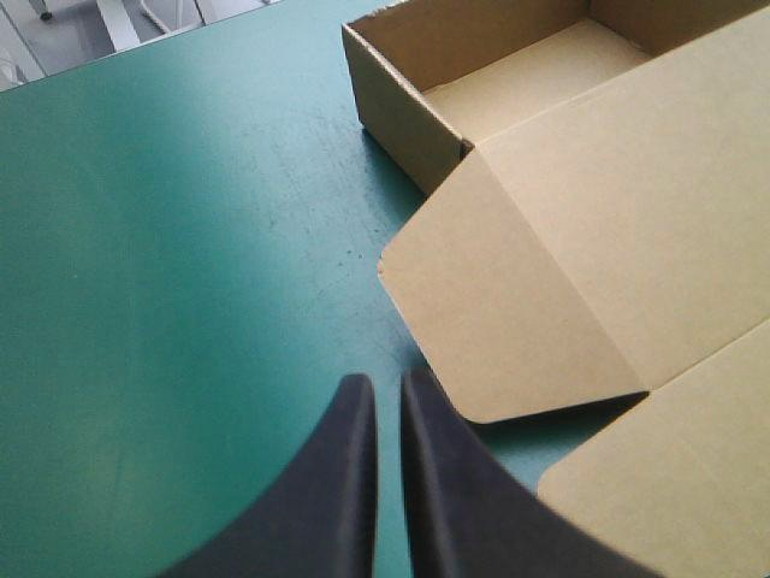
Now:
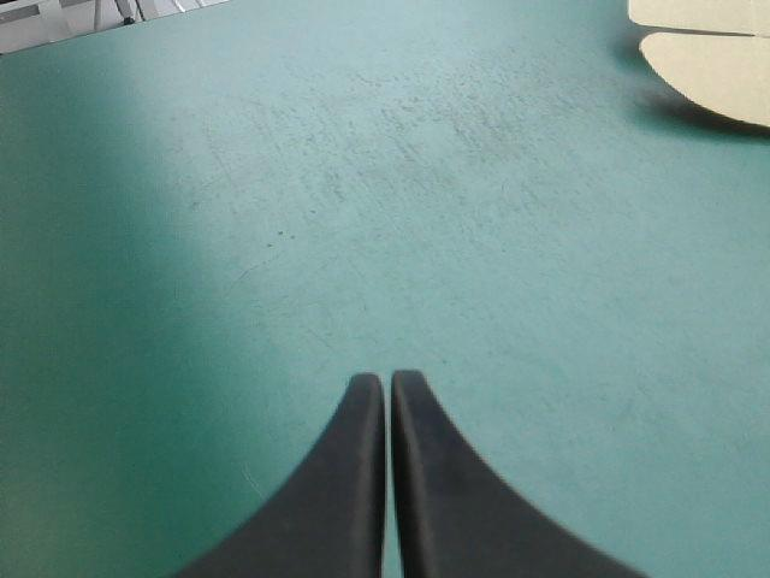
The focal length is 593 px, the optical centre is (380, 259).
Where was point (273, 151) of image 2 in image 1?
[337, 165]
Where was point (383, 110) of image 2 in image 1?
hidden
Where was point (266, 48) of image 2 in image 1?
[323, 52]
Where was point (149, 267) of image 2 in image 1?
[239, 284]
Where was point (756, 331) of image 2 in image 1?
out of view
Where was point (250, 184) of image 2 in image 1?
[319, 201]
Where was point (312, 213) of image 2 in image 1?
[375, 231]
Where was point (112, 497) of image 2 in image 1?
[231, 489]
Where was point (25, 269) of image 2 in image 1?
[135, 285]
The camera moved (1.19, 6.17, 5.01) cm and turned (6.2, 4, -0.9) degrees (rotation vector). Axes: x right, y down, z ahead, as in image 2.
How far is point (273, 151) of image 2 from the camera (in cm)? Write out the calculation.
Same point in image 1: (337, 165)
Lens distortion: small
Without the rotation = (337, 165) rotated by (-6.2, -4, 0.9) degrees = (297, 229)
Parallax in y = 229 - 151 = 78 px
Pixels from centre = 229 - 259 = -30 px
Depth = (focal length * move down - pixels from centre * move ahead) / parallax = (593 * 6.17 - (-30) * 5.01) / 78 = (3658.81 - (-150.3)) / 78 = 3809.11 / 78 = 48.8 cm
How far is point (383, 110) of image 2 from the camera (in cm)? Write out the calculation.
Same point in image 1: hidden, so can't triangulate
Depth by eye ≈ 51.9 cm
